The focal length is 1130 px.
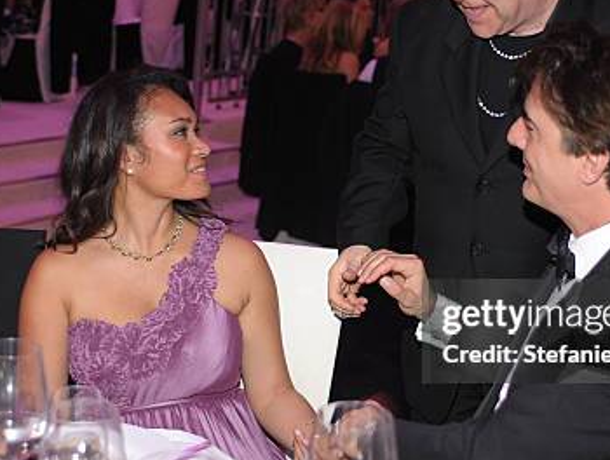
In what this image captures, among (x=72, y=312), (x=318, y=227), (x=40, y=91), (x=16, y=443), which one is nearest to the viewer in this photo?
(x=16, y=443)

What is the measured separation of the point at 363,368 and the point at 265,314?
2.64 m

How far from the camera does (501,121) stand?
8.41 ft

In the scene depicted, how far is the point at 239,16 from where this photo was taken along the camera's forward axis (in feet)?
30.4

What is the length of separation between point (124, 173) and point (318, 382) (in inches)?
25.4

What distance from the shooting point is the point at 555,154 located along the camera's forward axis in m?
1.74

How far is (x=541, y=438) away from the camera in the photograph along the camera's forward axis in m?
1.58

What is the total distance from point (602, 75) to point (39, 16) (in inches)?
299

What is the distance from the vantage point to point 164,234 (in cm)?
251

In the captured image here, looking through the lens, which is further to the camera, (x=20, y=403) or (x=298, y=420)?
(x=298, y=420)

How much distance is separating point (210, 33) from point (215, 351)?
6.55 metres

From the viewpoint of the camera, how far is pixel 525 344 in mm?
1818

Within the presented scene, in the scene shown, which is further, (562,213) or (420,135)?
(420,135)

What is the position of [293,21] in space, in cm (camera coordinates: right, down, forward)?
(-6, -119, 646)

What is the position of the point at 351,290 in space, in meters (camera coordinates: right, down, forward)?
(0.10, 0.12, 2.36)

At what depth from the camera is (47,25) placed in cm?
842

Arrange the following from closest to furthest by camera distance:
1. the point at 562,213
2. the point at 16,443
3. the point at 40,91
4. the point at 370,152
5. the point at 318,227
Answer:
the point at 16,443 → the point at 562,213 → the point at 370,152 → the point at 318,227 → the point at 40,91

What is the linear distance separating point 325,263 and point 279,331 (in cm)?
19

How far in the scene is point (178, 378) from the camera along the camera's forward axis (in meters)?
2.42

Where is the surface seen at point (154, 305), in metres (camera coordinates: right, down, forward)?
(-0.32, 0.16, 2.45)

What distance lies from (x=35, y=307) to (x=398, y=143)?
98 centimetres

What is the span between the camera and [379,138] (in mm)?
2814

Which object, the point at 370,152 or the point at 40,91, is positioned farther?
the point at 40,91
